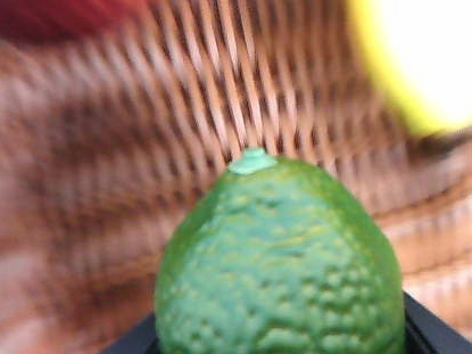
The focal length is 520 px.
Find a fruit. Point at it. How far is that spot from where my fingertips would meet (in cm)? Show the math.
Where the fingertips would meet: pixel (295, 305), depth ≈ 12.3 cm
Fruit: pixel (279, 309), depth ≈ 8.1 cm
Forward = object depth − fingertip depth = 8.1 − 12.3 = -4.2 cm
Right of the fingertips ≈ -0.3 cm
Down from the fingertips ≈ -1.0 cm
Total distance = √(forward² + right² + down²) = √((-4.2)² + (-0.3)² + (-1.0)²) = 4.3 cm
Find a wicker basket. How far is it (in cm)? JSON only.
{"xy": [69, 153], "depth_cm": 15.7}
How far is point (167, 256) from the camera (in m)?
0.095
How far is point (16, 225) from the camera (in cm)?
14.8
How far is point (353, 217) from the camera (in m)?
0.096
